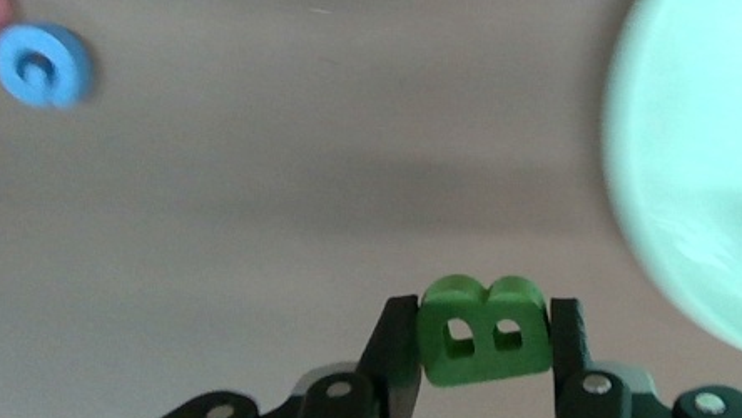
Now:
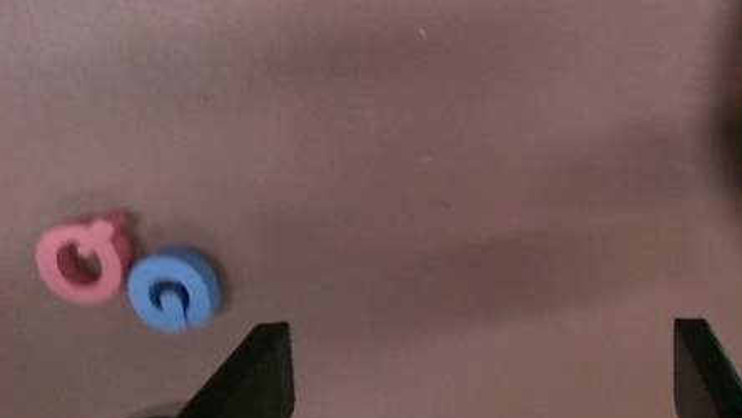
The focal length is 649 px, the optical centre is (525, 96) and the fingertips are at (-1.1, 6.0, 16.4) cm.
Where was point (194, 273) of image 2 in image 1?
[68, 57]
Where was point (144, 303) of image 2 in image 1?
[8, 67]
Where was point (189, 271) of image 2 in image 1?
[63, 53]
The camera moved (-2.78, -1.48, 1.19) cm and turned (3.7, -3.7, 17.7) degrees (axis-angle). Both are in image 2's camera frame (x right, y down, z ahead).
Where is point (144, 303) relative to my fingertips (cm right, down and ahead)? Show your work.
In image 1: (8, 67)
Lens distortion: small
With the camera's turn undone = (8, 67) rotated by (-3.7, 3.7, -17.7) degrees = (91, 255)
Disparity in x = 91 − 144 = -53 px
Pixels from centre = 91 − 525 = -434 px
Depth = (focal length × move right − pixels from centre × move ahead) / disparity = (649 × (-2.78) − (-434) × 1.19) / (-53) = (-1804.22 − (-516.46)) / (-53) = -1287.76 / (-53) = 24.3 cm
Right of the camera ≈ -14.5 cm
Down from the camera ≈ 7.8 cm
Offset = (right, down, depth) − fingertips = (-14.5, 7.8, 24.3) − (-1.1, 6.0, 16.4) = (-13.4, 1.8, 7.9) cm
If I closed now, would that point be between the fingertips? no
